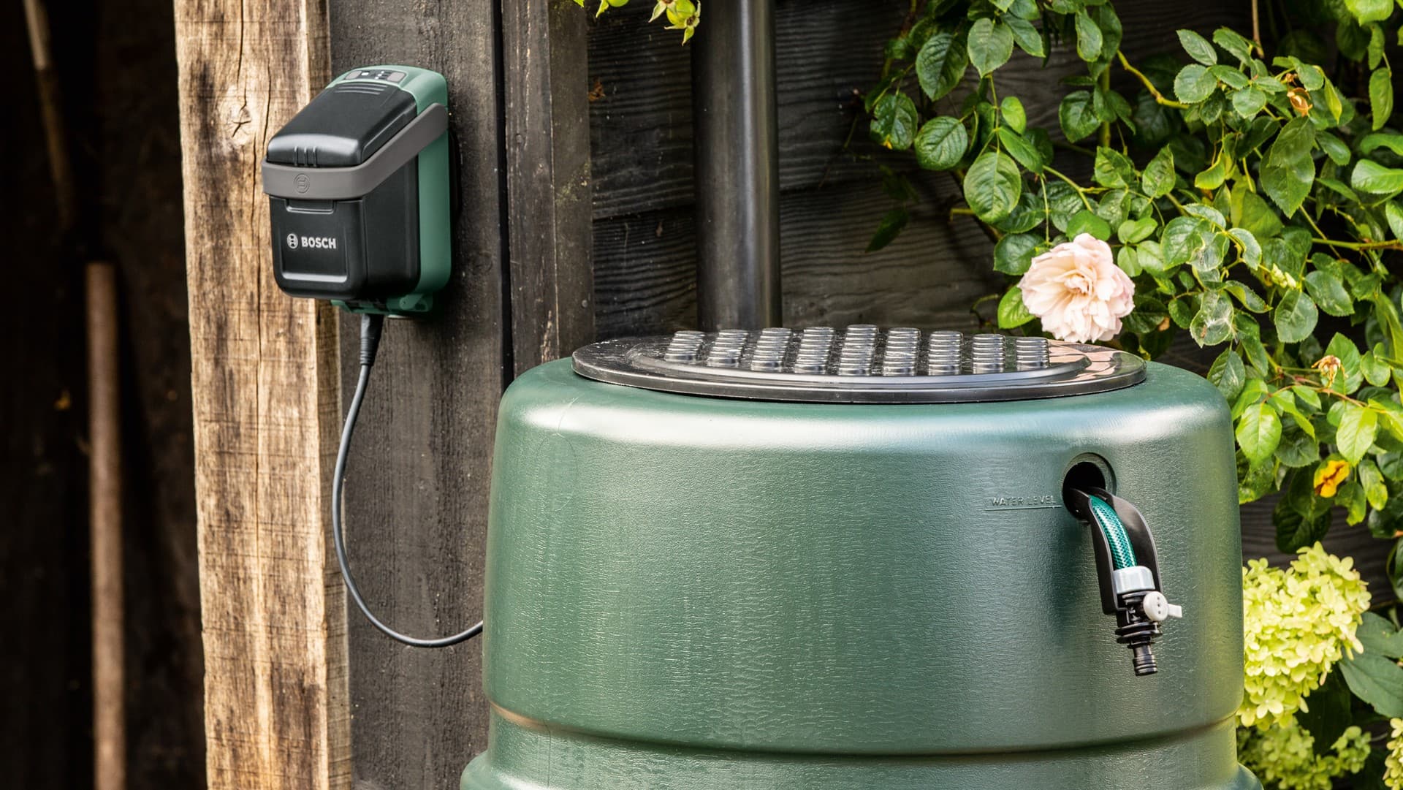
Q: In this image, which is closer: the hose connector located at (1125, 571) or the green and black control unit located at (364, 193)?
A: The hose connector.
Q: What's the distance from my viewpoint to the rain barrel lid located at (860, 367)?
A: 1.54m.
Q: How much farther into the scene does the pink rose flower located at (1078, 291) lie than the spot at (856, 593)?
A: 0.46m.
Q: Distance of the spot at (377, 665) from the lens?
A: 1.91m.
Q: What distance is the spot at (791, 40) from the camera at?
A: 2.00m.
